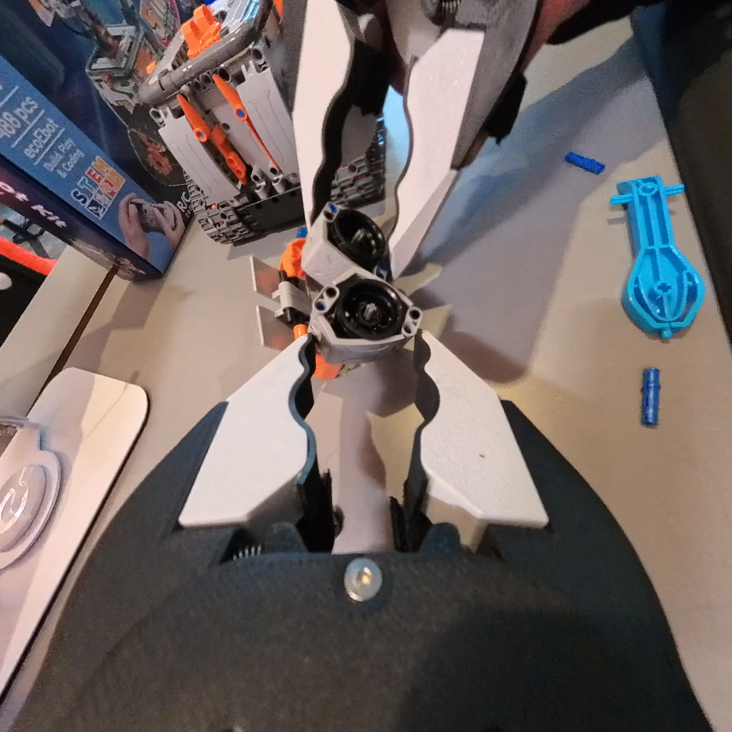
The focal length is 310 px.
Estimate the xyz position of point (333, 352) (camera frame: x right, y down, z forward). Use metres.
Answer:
(-0.015, -0.006, 0.138)

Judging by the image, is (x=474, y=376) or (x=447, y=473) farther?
(x=474, y=376)

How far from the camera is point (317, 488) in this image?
0.08 metres

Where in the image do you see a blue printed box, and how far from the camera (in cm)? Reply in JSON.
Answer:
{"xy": [71, 166], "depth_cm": 24.4}

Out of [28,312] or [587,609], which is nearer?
[587,609]

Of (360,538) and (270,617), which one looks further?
(360,538)

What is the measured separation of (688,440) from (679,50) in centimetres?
22.4

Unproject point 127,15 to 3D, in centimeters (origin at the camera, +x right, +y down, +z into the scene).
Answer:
(-21.5, -31.5, 27.6)

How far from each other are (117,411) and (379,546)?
24.1 centimetres

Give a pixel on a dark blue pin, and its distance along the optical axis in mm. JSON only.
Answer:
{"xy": [650, 397], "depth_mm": 126}

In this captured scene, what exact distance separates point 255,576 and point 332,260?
0.14 metres

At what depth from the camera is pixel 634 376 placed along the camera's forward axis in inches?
5.32

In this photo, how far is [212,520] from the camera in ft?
0.20

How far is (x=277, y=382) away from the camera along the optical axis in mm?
99

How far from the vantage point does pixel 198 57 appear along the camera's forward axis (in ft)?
0.55

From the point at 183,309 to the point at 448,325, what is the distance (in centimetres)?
24.1

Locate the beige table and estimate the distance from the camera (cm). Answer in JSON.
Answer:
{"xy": [595, 435], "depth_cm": 13.2}

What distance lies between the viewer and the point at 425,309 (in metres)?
0.19

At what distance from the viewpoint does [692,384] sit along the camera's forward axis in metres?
0.13

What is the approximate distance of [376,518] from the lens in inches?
5.95
